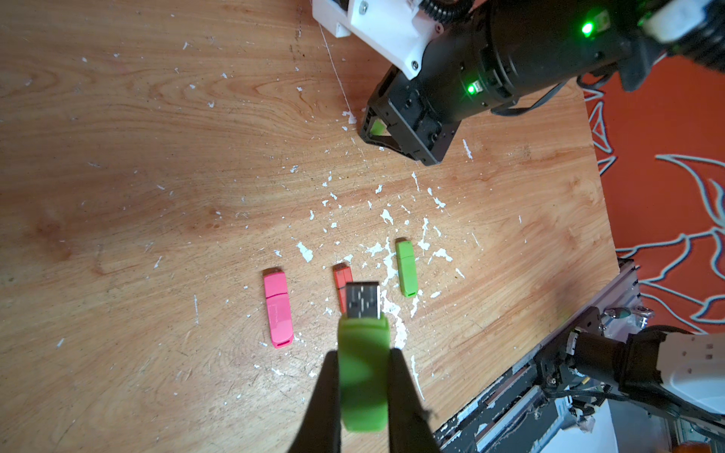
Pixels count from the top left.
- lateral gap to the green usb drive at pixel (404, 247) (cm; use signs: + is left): -4.2
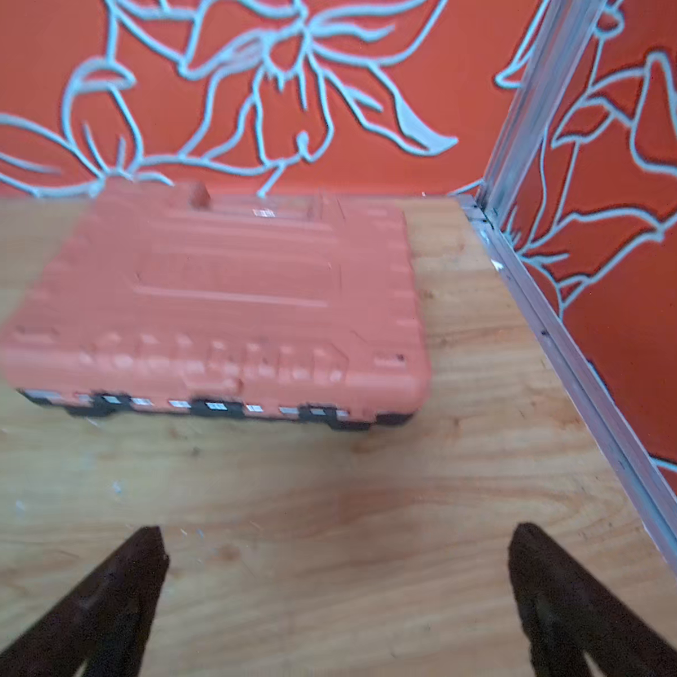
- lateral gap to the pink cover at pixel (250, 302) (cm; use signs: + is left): 6.2
